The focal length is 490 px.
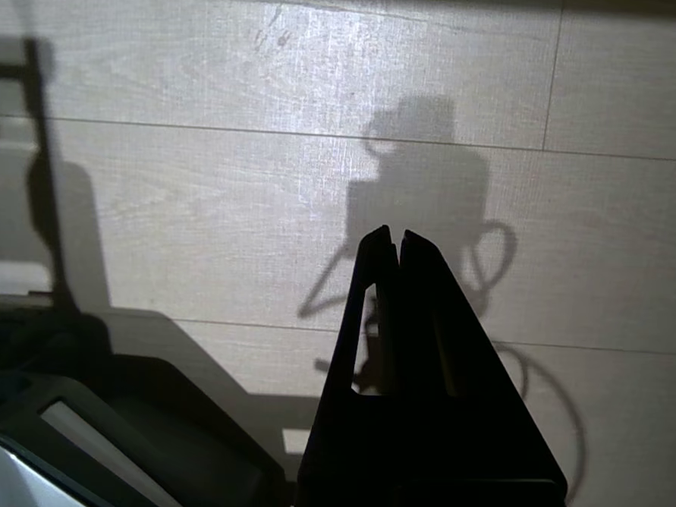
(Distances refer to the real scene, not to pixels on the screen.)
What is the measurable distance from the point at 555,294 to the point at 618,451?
199 millimetres

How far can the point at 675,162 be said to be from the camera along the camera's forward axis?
45.4cm

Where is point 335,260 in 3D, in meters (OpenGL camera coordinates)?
(-0.002, -0.007, -0.493)

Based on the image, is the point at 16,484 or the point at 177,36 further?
the point at 177,36

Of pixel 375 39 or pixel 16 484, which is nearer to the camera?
pixel 16 484

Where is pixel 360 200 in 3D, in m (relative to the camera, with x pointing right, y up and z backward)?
(0.023, 0.051, -0.479)

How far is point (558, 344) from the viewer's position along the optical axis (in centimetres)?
49.7

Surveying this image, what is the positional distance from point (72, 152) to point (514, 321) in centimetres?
46.8

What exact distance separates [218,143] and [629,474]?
563mm

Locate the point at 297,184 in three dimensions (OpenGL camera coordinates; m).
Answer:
(-0.039, 0.067, -0.479)

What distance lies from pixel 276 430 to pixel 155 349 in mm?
156

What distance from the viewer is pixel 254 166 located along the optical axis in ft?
1.569

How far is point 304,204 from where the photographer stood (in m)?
0.483

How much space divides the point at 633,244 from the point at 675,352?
12.9 cm

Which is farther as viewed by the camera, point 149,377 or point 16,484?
point 149,377

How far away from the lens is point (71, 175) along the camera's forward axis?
491 mm

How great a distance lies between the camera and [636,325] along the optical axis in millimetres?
488

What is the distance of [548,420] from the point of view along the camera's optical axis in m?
0.515

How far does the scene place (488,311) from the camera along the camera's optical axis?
0.494m

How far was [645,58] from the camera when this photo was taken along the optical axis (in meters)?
0.437

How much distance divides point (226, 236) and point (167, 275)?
0.075 metres
